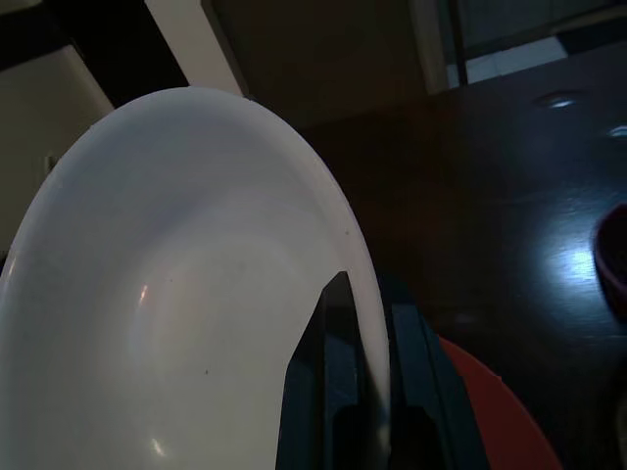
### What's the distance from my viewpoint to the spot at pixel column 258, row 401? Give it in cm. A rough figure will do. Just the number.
12

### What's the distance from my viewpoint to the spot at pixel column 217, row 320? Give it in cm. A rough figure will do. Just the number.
14

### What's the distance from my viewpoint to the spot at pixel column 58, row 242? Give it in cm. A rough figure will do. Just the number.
14

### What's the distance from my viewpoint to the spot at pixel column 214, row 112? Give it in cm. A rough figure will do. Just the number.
11

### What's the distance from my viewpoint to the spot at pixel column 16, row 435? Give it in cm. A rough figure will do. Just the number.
13

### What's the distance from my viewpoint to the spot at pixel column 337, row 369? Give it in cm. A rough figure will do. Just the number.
7

